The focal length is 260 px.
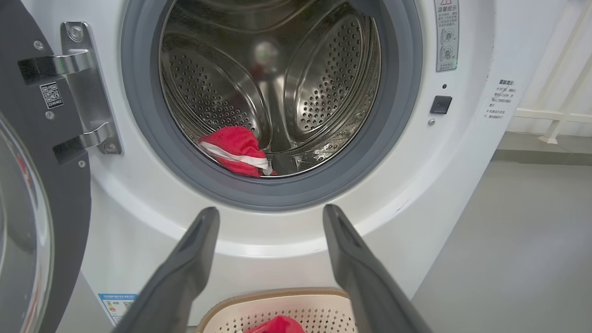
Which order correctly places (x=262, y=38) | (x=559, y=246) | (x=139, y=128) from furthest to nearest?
(x=559, y=246) → (x=262, y=38) → (x=139, y=128)

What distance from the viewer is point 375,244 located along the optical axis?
429 millimetres

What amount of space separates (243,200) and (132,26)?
24.3 cm

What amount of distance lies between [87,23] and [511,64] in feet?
1.50

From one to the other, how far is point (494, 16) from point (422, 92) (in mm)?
98

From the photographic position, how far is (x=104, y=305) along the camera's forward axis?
42.3 centimetres

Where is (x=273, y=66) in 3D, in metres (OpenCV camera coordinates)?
(-0.053, -0.228, 0.617)

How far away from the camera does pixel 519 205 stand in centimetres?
106.6

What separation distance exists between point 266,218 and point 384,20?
297mm

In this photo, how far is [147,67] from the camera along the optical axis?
278mm

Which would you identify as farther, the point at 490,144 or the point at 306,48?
the point at 306,48

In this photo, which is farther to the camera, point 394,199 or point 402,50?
point 394,199

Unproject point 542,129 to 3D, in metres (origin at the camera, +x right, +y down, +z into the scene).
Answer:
(1.373, -0.205, 1.512)

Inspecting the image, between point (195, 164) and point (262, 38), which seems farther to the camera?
point (262, 38)

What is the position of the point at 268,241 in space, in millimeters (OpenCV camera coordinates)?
(-45, 124, 419)

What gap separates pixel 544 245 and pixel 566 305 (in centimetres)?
25.9

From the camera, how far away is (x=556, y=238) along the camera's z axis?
2.968 ft

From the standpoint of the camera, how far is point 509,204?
1074 millimetres

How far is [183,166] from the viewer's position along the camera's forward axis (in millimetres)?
339

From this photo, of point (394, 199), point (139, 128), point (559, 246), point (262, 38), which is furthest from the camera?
point (559, 246)

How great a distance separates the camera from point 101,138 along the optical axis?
28.2cm

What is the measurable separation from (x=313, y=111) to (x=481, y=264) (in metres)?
0.66

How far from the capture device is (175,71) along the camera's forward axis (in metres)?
0.62
